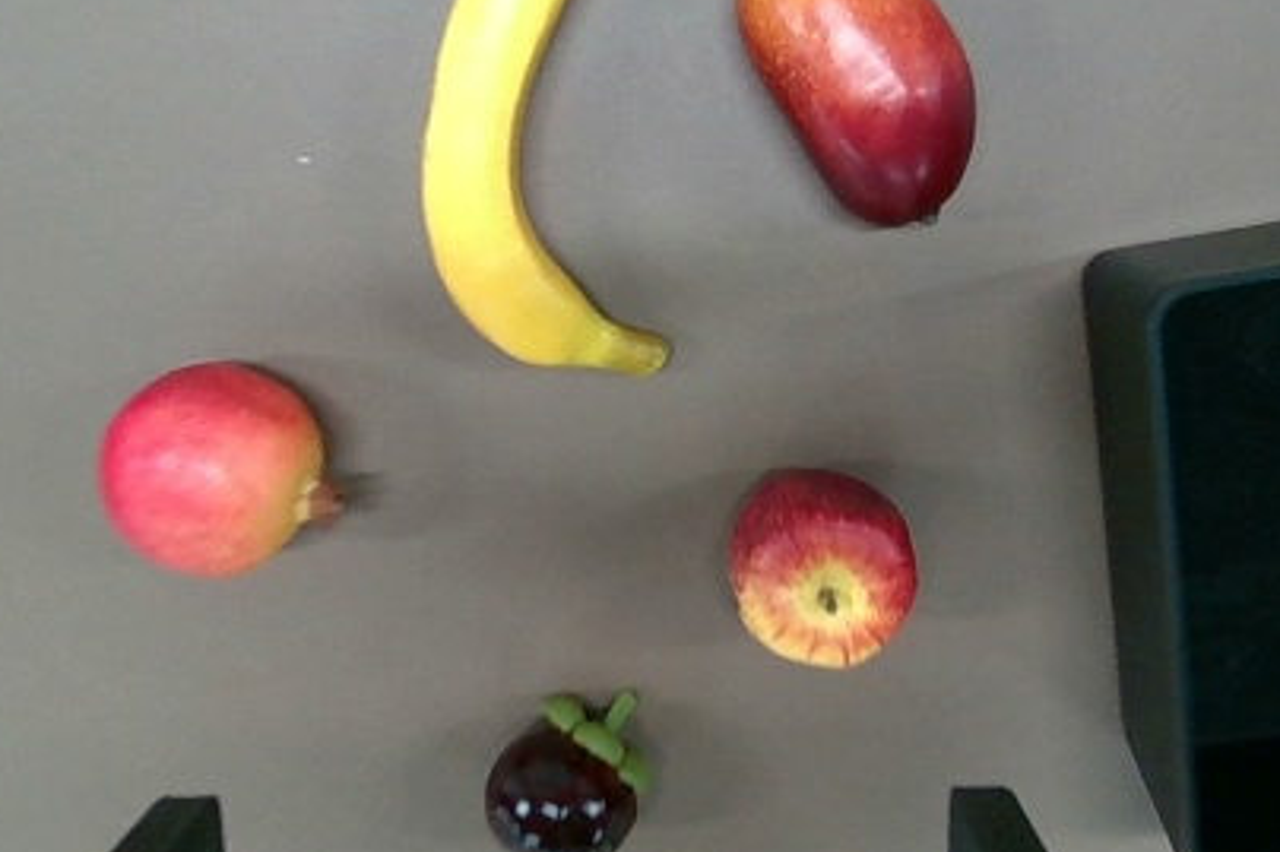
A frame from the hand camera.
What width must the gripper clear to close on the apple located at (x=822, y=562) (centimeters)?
~6.7 cm
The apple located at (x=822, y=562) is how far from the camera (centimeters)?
~43.8 cm
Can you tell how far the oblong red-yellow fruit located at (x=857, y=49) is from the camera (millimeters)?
~398 mm
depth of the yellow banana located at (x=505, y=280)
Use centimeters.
~44.2 cm
